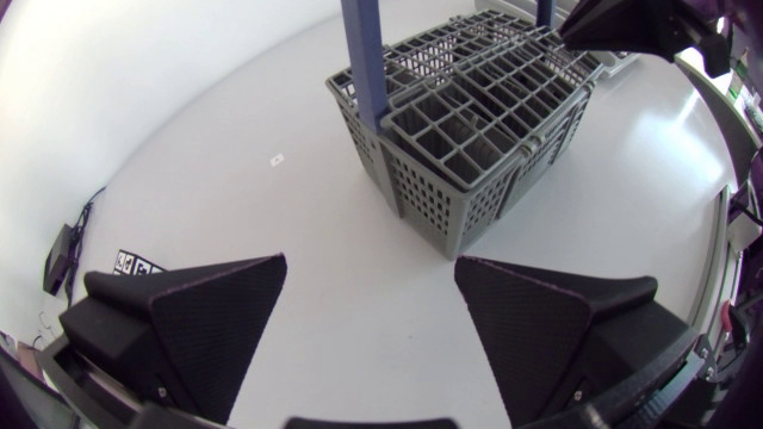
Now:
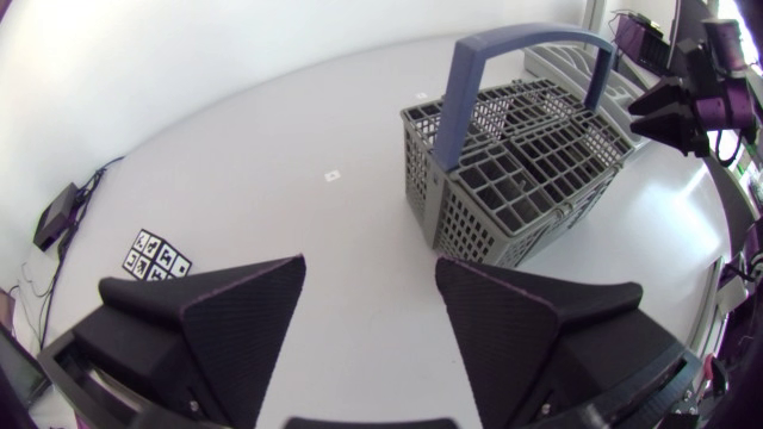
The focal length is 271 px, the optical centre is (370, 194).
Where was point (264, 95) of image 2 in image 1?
[217, 95]
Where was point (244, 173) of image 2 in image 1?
[202, 175]
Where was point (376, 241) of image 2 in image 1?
[320, 217]
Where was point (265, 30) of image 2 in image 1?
[206, 33]
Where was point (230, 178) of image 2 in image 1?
[191, 183]
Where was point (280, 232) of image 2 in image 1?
[235, 226]
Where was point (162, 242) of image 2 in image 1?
[135, 257]
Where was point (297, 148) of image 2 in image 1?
[246, 139]
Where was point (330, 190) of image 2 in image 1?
[276, 174]
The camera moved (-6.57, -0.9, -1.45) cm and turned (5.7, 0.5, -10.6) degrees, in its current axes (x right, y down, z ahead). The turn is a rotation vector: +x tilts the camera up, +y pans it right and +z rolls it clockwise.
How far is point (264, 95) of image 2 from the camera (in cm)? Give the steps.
In image 1: (217, 95)
Lens distortion: too large to triangulate
Estimated depth ≈ 52.3 cm
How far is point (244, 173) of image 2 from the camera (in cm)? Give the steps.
In image 1: (202, 175)
Lens distortion: too large to triangulate
Estimated depth ≈ 37.2 cm
